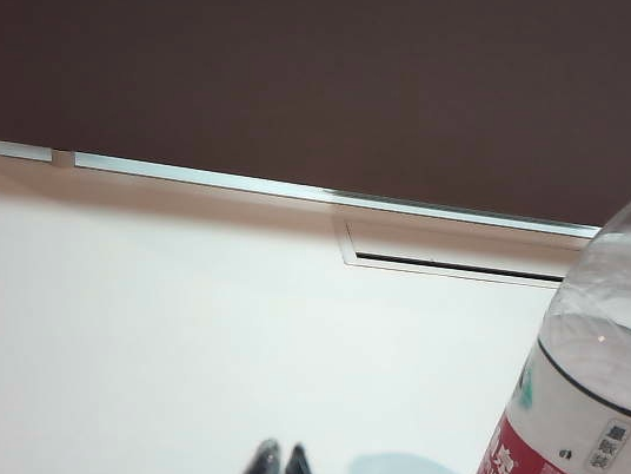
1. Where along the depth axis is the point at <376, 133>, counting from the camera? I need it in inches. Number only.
25.0
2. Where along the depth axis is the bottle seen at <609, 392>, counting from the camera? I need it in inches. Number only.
7.3
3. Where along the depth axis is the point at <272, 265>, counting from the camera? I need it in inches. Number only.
20.3
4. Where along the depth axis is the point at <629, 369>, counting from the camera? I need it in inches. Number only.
7.2
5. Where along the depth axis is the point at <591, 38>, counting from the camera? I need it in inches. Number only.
22.8
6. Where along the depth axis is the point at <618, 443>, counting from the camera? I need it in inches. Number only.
7.5
